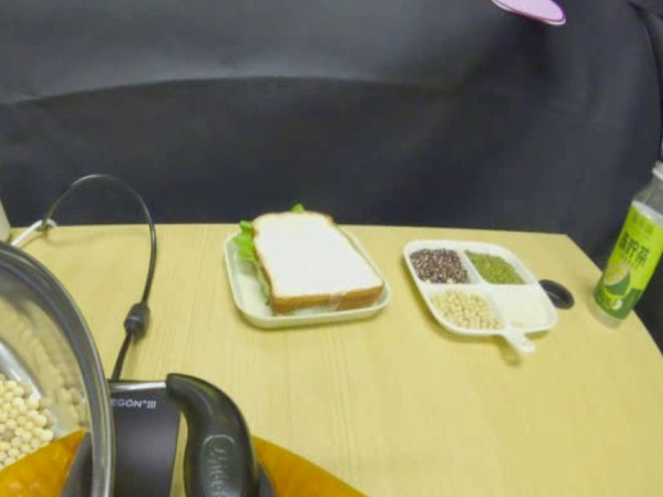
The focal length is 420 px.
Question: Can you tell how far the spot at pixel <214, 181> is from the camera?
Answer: Roughly 589 mm.

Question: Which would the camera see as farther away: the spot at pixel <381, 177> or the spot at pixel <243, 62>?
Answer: The spot at pixel <381, 177>.

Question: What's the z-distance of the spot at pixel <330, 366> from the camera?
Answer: Somewhere near 329 mm.

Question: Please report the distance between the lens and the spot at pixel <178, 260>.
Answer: Estimated at 426 mm.

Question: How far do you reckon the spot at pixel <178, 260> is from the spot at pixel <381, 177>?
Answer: I'd say 360 mm.

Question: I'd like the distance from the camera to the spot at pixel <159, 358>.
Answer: 305 mm.

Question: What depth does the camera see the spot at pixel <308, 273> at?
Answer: Looks like 381 mm.

